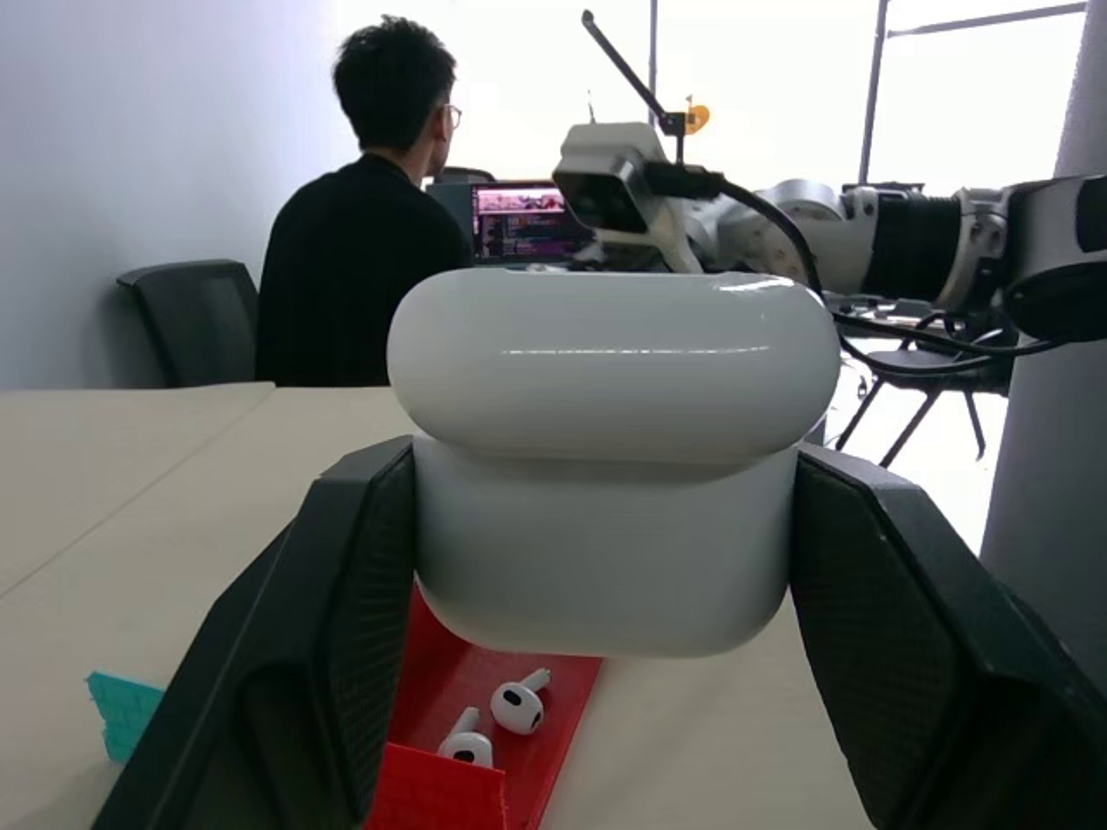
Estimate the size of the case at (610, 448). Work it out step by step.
Real size ≈ 5.0 cm
Edge pixels: (605, 654), (615, 274)
Size in pixels = √((615 - 605)² + (654 - 274)²) = 380 px
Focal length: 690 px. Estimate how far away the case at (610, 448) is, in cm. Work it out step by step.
Depth = focal length · real size / size in pixels = 690 · 5.0 / 380 = 9.1 cm
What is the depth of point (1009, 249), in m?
0.339
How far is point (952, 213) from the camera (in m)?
0.350
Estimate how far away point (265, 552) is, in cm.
7.2
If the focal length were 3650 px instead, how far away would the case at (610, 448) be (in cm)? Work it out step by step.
Depth = focal length · real size / size in pixels = 3650 · 5.0 / 380 = 48.0 cm
